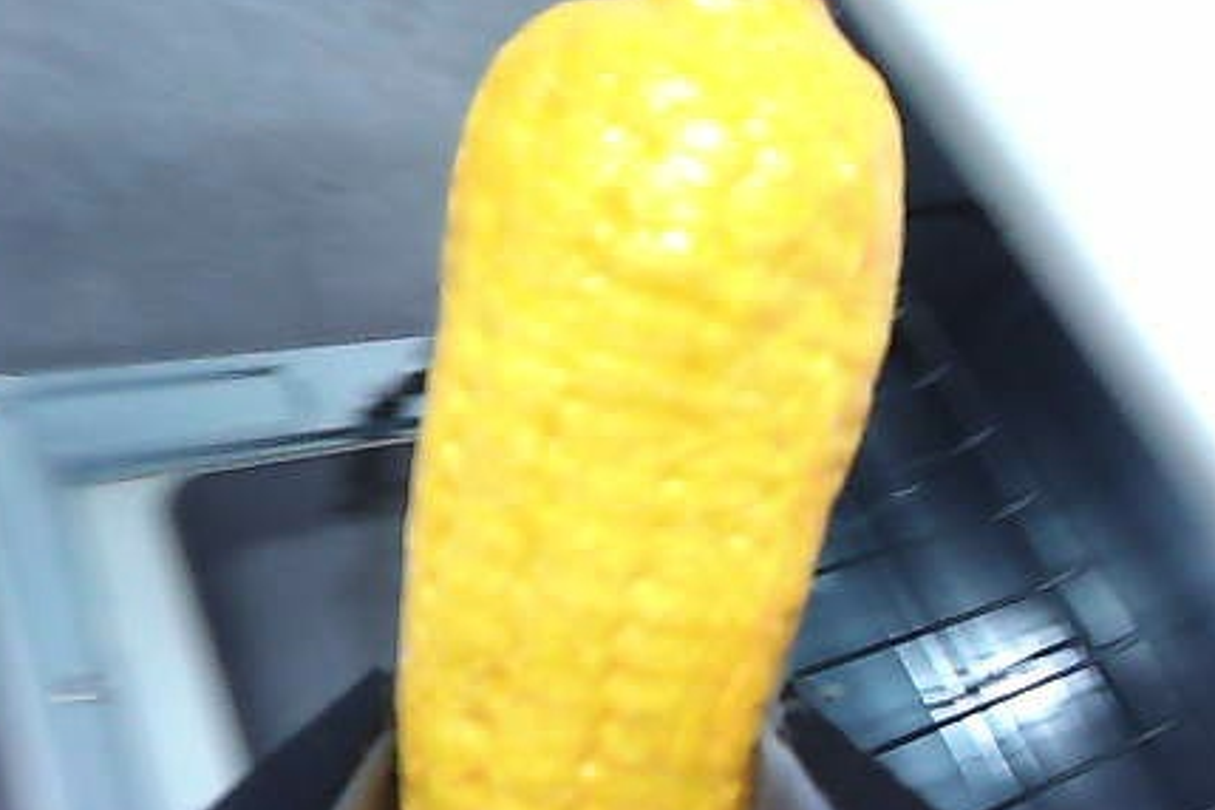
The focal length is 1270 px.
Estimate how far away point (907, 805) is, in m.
0.100
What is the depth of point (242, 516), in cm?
36.6
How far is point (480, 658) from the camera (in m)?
0.103
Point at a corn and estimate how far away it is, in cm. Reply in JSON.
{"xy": [641, 519], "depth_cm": 9.7}
